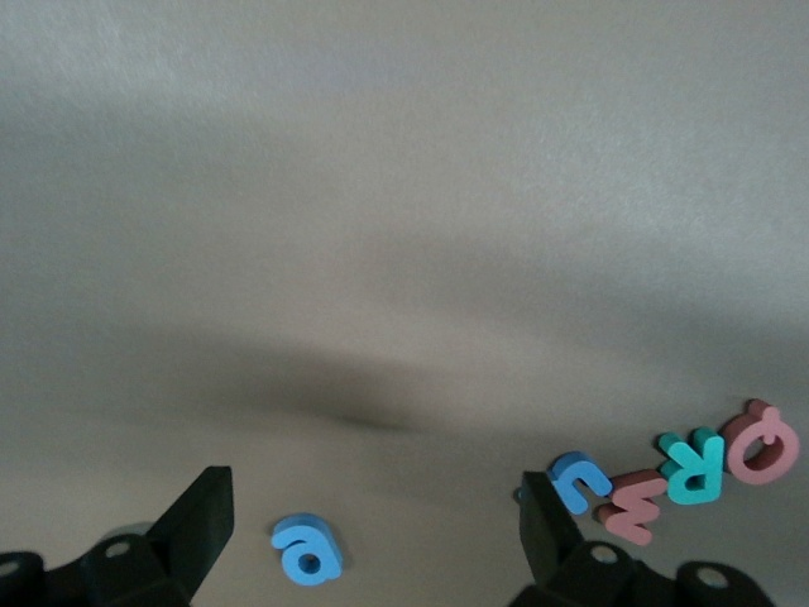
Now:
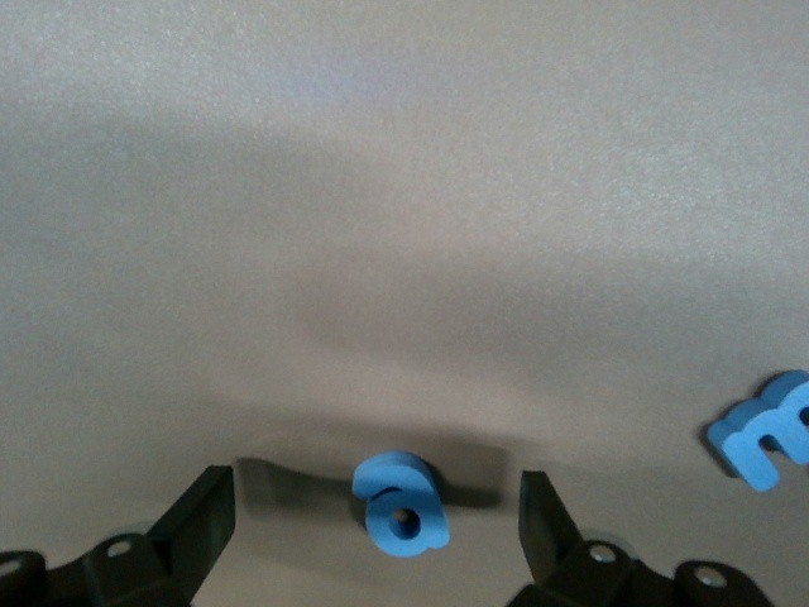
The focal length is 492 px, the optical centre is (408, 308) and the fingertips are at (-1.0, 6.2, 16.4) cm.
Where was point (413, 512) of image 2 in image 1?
[315, 556]
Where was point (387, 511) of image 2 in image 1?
[297, 556]
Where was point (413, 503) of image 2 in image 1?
[316, 551]
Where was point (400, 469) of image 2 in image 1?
[306, 529]
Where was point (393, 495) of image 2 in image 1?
[302, 545]
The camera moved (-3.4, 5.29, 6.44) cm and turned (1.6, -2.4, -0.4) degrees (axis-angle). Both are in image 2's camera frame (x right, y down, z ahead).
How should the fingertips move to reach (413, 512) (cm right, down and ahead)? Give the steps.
In image 1: (315, 556)
Lens distortion: small
With the camera's turn undone = (315, 556) rotated by (-1.6, 2.4, 0.4) degrees = (333, 571)
Parallax in x = 333 - 413 = -80 px
Pixels from centre = 333 - 408 = -75 px
Depth = (focal length · move right - pixels from centre · move ahead) / parallax = (492 · (-3.4) - (-75) · 6.44) / (-80) = (-1672.8 - (-483)) / (-80) = -1189.8 / (-80) = 14.9 cm
Right of the camera = (x - centre x) · depth / focal length = (413 - 408) · 14.9 / 492 = 0.2 cm
Down from the camera = (y - centre y) · depth / focal length = (512 - 308) · 14.9 / 492 = 6.2 cm
Offset = (right, down, depth) - fingertips = (0.2, 6.2, 14.9) - (-1.0, 6.2, 16.4) = (1.2, 0.0, -1.5) cm
If I closed now, would that point be between the fingertips? yes
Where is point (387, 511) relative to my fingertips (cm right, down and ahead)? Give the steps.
In image 1: (297, 556)
Lens distortion: small
With the camera's turn undone = (297, 556) rotated by (-1.6, 2.4, 0.4) degrees = (315, 571)
Parallax in x = 315 - 387 = -72 px
Pixels from centre = 315 - 408 = -93 px
Depth = (focal length · move right - pixels from centre · move ahead) / parallax = (492 · (-3.4) - (-93) · 6.44) / (-72) = (-1672.8 - (-598.92)) / (-72) = -1073.88 / (-72) = 14.9 cm
Right of the camera = (x - centre x) · depth / focal length = (387 - 408) · 14.9 / 492 = -0.6 cm
Down from the camera = (y - centre y) · depth / focal length = (511 - 308) · 14.9 / 492 = 6.1 cm
Offset = (right, down, depth) - fingertips = (-0.6, 6.1, 14.9) - (-1.0, 6.2, 16.4) = (0.4, -0.1, -1.5) cm
If I closed now, would that point be between the fingertips? yes
